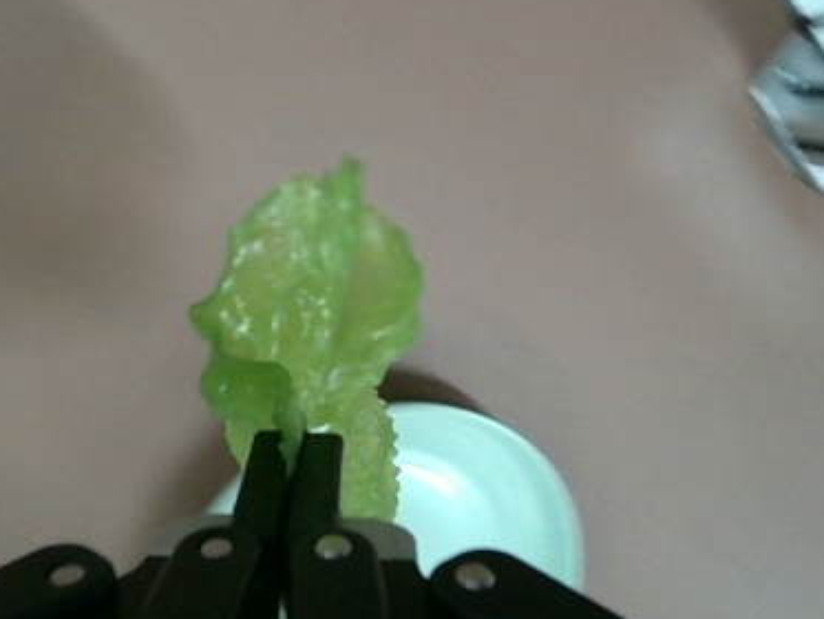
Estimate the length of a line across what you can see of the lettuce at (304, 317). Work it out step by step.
Physical size ≈ 5.2 cm
Edge pixels: (288, 457), (322, 176)
Apparent size = √((322 − 288)² + (457 − 176)²) = 283 px
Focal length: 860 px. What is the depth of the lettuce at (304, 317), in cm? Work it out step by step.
Distance from the camera = focal length × physical size / apparent size = 860 × 5.2 / 283 = 15.8 cm
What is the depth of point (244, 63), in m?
0.348
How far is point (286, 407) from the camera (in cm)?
15.4
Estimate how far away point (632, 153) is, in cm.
41.8
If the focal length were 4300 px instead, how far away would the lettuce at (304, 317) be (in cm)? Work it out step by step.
Distance from the camera = focal length × physical size / apparent size = 4300 × 5.2 / 283 = 79.0 cm
